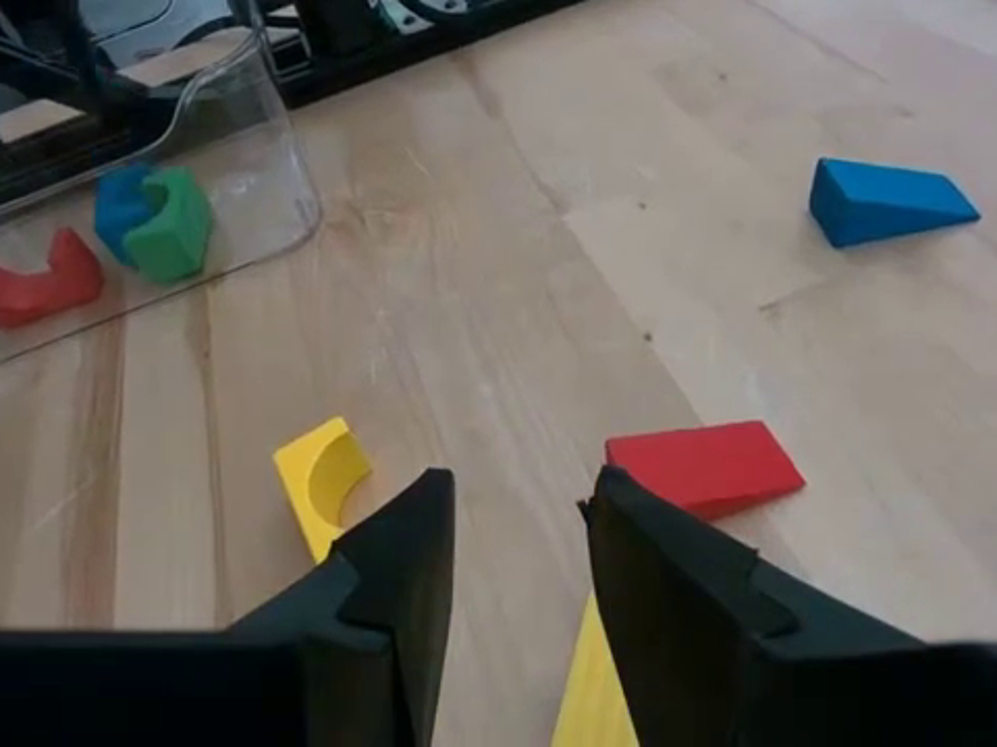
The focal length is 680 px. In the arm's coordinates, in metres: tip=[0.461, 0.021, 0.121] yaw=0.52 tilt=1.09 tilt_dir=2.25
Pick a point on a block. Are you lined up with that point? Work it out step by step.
Block: at (593, 675)
Where the gripper would land if it went straight down: (621, 698)
Gap right in the image ≈ -0.007 m
Gap up in the image ≈ 0.003 m
Image right, in the arm's axes = (cos(yaw), sin(yaw)) = (cos(0.52), sin(0.52)) = (0.868, 0.497)
Image up, in the arm's axes = (-sin(yaw), cos(yaw)) = (-0.497, 0.868)
Move = gap right × image right + gap up × image up = -0.007 × (0.868, 0.497) + 0.003 × (-0.497, 0.868) = (-0.008, -0.001) m
Goal = tip + move = (0.461, 0.021) + (-0.008, -0.001) = (0.453, 0.020) m
Length of the move = √((-0.008)² + (-0.001)²) = 0.008 m
Lined up (within 0.02 m)? 0.008 < 0.02, so yes
